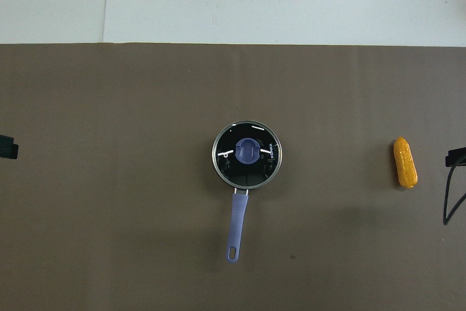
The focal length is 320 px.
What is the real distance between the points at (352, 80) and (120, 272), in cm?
83.4
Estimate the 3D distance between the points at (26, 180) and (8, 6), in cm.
53.5
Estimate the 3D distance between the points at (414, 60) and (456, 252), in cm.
54.9
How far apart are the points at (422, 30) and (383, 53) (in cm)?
14.2
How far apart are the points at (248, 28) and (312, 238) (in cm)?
62.9
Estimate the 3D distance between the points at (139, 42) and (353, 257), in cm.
85.0
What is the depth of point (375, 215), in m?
0.86
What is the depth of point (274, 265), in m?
0.85
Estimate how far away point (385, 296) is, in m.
0.84
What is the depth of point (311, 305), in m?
0.84
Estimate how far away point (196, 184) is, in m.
0.88
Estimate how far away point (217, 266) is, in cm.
84.7
